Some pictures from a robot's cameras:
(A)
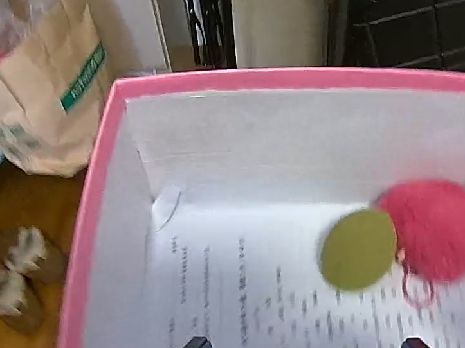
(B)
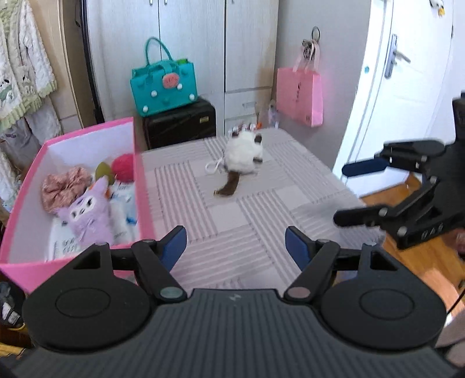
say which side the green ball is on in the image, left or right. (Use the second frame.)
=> left
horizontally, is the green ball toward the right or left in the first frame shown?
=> right
